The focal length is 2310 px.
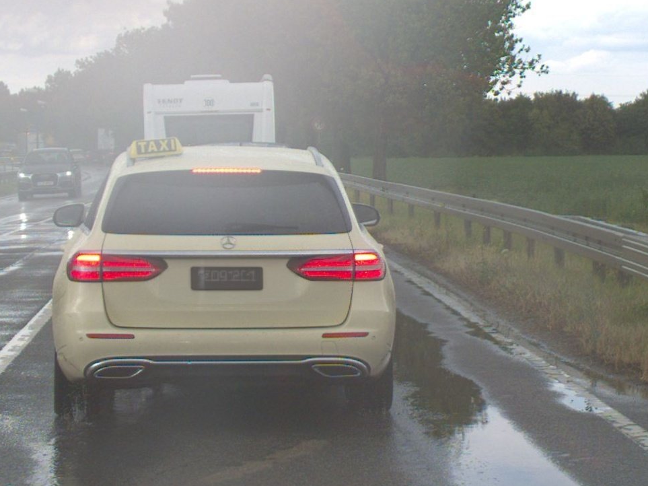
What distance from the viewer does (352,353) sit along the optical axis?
11.5 m

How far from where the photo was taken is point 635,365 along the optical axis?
588 inches

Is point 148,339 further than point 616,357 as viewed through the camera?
No

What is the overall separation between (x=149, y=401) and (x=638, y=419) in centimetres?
277

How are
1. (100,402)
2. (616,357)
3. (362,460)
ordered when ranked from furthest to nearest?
(616,357), (100,402), (362,460)

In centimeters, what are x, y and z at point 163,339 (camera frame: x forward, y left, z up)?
(1152, 80, -48)

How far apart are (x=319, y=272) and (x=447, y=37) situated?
66570 mm

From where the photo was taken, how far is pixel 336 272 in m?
11.6

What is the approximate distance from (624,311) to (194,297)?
6.76 meters

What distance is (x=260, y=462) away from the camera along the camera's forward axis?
11.1 meters

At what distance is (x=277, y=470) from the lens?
428 inches

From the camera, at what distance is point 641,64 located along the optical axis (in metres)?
15.7

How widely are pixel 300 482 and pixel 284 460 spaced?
0.20 meters

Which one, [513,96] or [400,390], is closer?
[400,390]

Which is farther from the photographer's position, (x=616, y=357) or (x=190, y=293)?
(x=616, y=357)

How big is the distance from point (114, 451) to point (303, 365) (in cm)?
104

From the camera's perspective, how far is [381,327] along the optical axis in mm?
11557

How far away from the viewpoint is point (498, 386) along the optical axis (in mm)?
14338

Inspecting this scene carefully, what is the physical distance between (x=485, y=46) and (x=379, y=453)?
225 feet

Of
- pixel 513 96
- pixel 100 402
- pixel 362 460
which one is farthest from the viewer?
pixel 513 96

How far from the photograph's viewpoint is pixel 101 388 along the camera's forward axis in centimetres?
1184

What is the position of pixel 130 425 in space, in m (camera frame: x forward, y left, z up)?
(11.81, 0.99, -0.93)

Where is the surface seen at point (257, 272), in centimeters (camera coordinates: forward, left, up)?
(1156, 33, -14)
